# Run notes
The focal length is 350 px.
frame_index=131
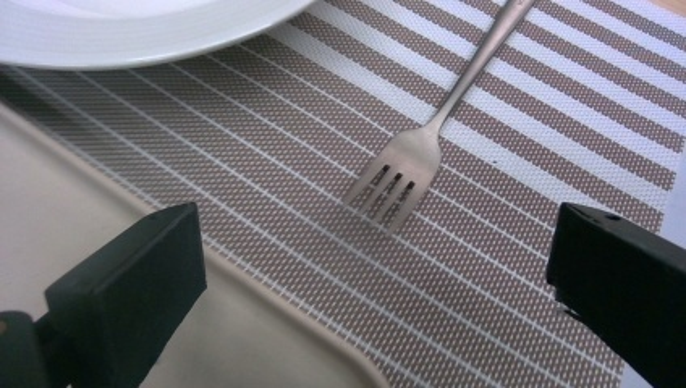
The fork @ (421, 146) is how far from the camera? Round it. 14 centimeters
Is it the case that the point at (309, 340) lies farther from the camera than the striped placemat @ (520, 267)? no
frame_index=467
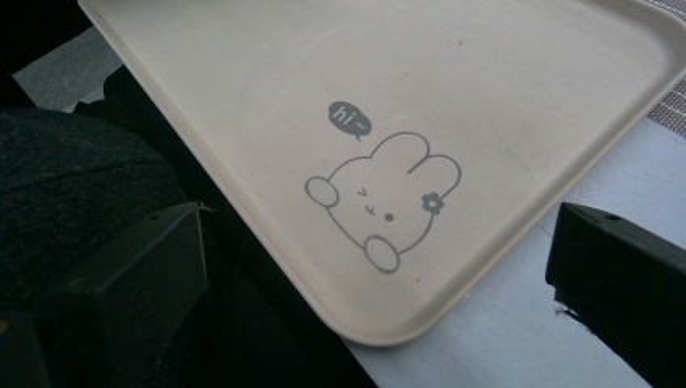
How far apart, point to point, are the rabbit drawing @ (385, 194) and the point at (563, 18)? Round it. 17 centimeters
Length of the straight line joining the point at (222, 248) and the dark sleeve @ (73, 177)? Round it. 9 centimeters
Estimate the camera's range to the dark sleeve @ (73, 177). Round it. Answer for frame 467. 19 centimeters
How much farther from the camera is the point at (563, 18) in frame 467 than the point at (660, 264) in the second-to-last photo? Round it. 17 centimeters
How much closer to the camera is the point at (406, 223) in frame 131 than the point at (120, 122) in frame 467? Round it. 19 centimeters
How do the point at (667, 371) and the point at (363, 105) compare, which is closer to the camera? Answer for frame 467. the point at (667, 371)
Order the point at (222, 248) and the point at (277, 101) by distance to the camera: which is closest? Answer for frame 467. the point at (222, 248)
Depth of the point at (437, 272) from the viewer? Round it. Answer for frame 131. 13 centimeters
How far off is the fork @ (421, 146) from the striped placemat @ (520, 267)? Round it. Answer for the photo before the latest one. 6 centimeters
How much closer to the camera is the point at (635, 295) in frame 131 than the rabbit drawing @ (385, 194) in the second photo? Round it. 12 centimeters
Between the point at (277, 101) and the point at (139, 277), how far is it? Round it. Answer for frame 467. 18 centimeters
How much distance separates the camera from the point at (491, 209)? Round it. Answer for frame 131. 14 centimeters
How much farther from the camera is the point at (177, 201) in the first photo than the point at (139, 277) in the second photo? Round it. 6 centimeters
